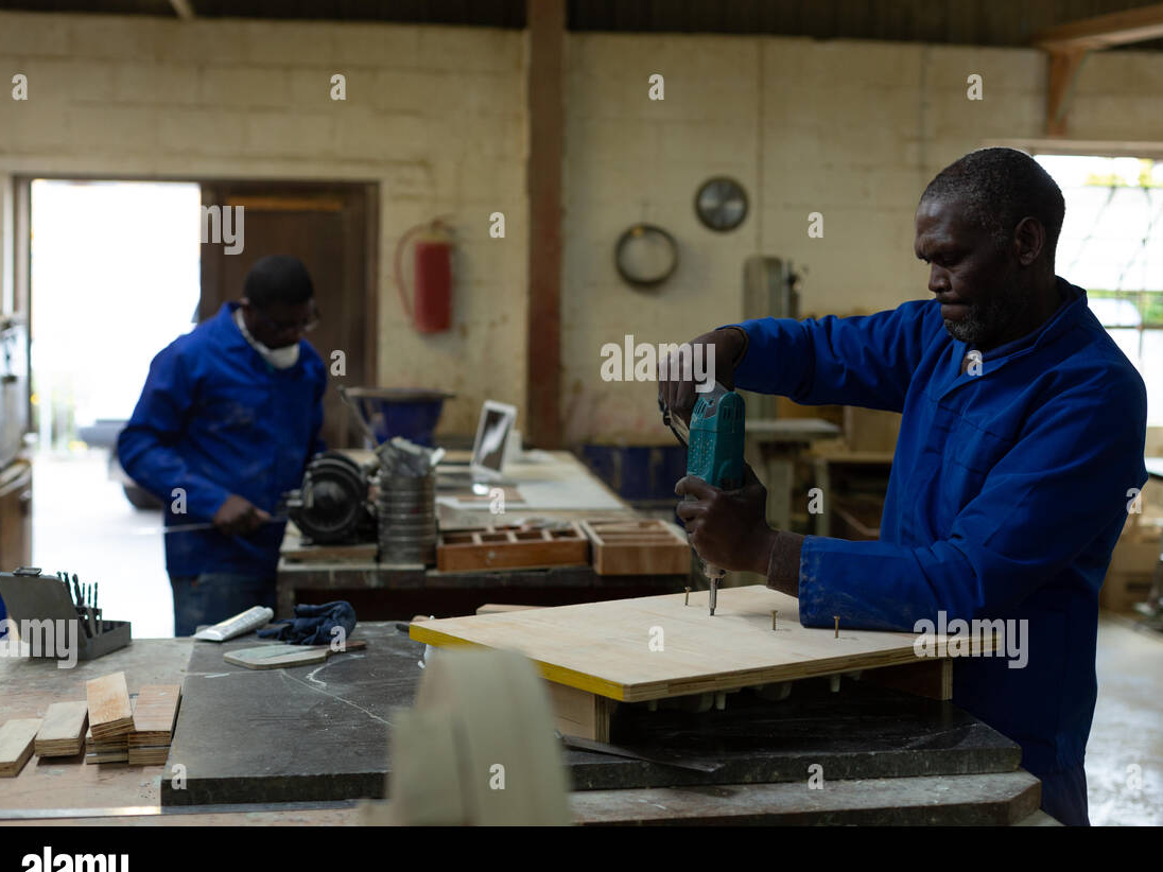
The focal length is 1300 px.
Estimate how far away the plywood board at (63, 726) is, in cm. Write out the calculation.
Endpoints: (61, 702), (61, 758)
True size: about 7.1 cm
Apparent size = 758 - 702 = 56 px
Distance from the camera = focal length * true size / apparent size = 1300 * 7.1 / 56 = 164.8 cm
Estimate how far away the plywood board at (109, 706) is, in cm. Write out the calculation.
Endpoints: (111, 673), (111, 739)
True size: about 8.5 cm
Apparent size = 739 - 673 = 66 px
Distance from the camera = focal length * true size / apparent size = 1300 * 8.5 / 66 = 167.4 cm
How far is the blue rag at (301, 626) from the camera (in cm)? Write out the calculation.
Endpoints: (257, 632), (356, 622)
True size: about 16.3 cm
Apparent size = sqrt((356 - 257)^2 + (632 - 622)^2) = 100 px
Distance from the camera = focal length * true size / apparent size = 1300 * 16.3 / 100 = 211.9 cm
